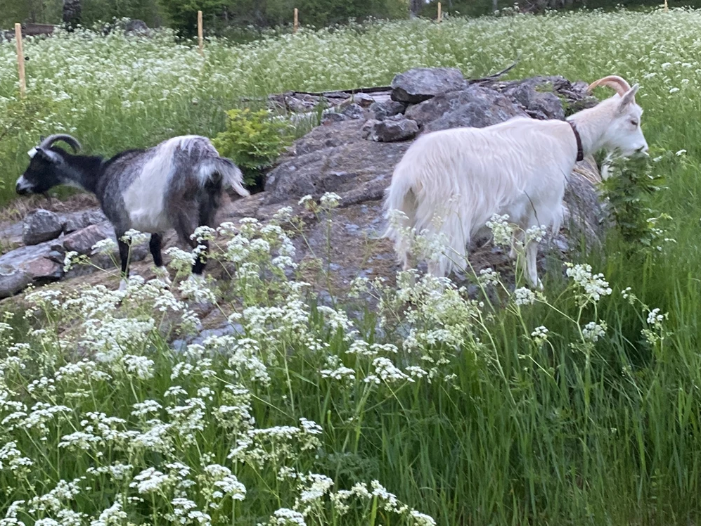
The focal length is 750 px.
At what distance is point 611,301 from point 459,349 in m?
0.87

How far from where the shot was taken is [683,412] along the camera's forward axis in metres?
2.89

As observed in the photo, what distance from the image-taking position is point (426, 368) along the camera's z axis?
3219mm

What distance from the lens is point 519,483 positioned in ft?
9.14

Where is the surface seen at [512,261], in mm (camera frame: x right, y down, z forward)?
(1136, -12, 5212)

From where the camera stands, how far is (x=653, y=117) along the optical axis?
323 inches

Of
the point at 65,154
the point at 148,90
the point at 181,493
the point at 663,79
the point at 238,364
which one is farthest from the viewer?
the point at 148,90

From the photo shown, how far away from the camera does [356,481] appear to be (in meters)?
2.67

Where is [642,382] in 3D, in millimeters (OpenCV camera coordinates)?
(1198, 491, 3042)

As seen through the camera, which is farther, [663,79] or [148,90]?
[148,90]

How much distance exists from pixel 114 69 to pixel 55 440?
1108 centimetres

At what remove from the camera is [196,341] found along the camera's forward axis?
427 centimetres

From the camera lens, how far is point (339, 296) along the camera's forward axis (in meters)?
4.61

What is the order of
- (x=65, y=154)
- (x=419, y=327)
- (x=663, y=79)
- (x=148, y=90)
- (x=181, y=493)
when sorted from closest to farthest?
(x=181, y=493), (x=419, y=327), (x=65, y=154), (x=663, y=79), (x=148, y=90)

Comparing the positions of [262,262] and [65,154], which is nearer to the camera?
[262,262]

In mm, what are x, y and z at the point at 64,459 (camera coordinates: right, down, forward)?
(-1087, 747, 2867)

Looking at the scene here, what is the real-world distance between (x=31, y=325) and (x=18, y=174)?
13.4 feet

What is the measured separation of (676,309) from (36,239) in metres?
6.31

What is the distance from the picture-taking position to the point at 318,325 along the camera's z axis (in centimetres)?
359

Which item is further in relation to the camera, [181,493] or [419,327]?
[419,327]

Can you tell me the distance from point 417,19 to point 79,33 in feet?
46.1

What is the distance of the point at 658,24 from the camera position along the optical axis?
16332mm

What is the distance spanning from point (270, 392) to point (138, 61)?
12.0 m
